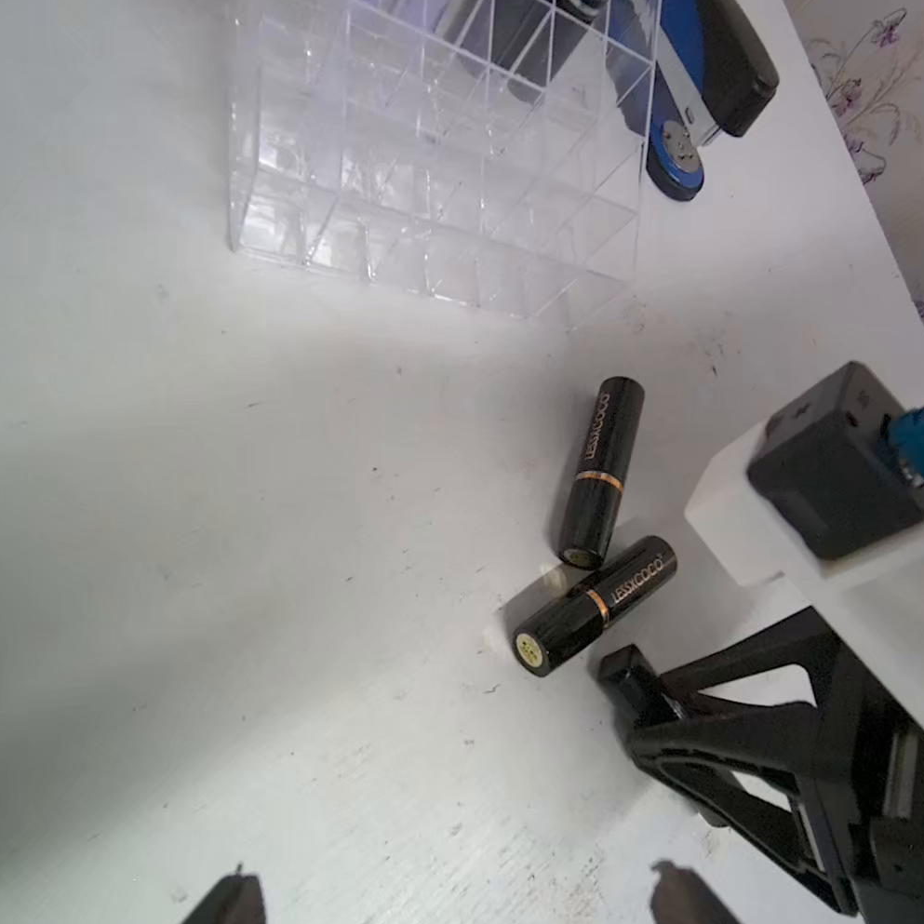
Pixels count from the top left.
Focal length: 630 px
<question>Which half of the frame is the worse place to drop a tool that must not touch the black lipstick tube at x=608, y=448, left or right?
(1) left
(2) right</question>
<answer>(2) right</answer>
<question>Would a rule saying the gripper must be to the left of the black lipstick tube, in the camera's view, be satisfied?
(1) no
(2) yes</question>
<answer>(2) yes</answer>
